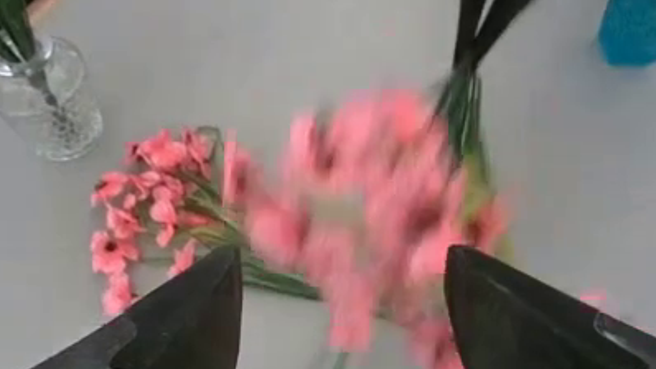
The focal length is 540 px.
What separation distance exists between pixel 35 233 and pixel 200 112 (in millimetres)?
162

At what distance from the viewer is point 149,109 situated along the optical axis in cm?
45.2

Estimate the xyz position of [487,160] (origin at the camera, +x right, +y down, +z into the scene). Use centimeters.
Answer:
(13.4, -2.0, 46.0)

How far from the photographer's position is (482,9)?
0.917 ft

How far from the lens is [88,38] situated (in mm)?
482

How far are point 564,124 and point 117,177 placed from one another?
0.38 metres

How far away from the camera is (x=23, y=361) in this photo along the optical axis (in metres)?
0.35

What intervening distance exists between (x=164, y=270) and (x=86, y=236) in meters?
0.07

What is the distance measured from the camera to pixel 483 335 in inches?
3.56

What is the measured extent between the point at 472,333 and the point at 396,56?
43.5cm

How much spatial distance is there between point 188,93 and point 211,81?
2.3cm

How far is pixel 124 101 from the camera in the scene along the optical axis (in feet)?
1.49

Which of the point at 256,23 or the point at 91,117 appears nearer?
the point at 91,117

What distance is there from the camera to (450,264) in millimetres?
105

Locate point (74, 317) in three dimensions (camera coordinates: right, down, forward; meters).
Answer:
(-0.180, 0.094, 0.367)

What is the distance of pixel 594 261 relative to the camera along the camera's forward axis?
0.43 m

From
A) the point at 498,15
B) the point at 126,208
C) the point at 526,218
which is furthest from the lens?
the point at 526,218

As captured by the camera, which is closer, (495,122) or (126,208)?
(126,208)

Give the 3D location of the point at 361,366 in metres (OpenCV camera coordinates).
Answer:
(0.023, 0.126, 0.372)

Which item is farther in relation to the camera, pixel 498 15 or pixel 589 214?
pixel 589 214

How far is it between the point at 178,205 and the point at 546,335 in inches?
13.76

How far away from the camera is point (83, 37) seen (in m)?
0.48

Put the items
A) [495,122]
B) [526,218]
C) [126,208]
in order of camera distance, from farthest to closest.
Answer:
[495,122]
[526,218]
[126,208]
